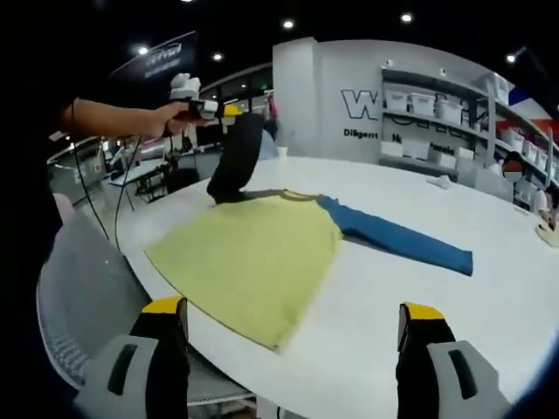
In camera coordinates, the point at 189,115 has a depth of 13 inches.
The distance from the camera to the point at 354,85 is 81 inches.
When the point at 155,310 and the point at 216,311 are compared by camera distance, the farther is the point at 216,311.
The estimated depth of the point at 269,228 from the camera is 15 inches.
The point at 325,109 sits 96 inches from the camera.
The estimated depth of the point at 386,304 from the camera is 8 inches.
